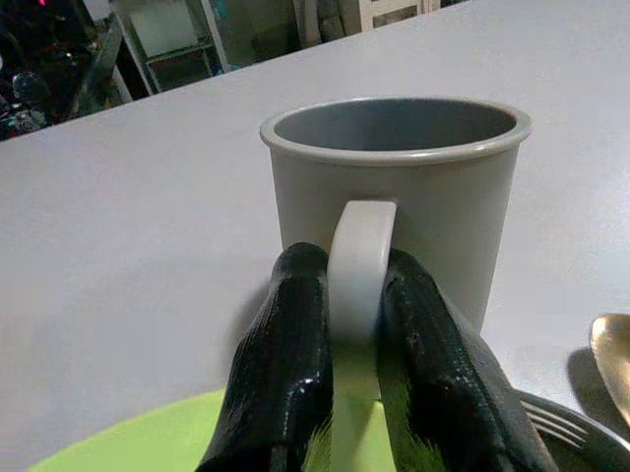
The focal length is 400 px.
If I'm looking through this camera, how far away is the grey mug at column 394, row 188? About 3.9 inches.
Compare point column 550, row 445 with point column 114, row 323: which one is closer to the camera? Point column 550, row 445.
Compared with point column 186, row 360, is point column 327, row 341 farther from the camera? No.
Would point column 353, row 315 be farther from the viewpoint than point column 290, row 183? No.
Can you tell how far point column 479, row 348 is from the camera? About 2.5 inches.
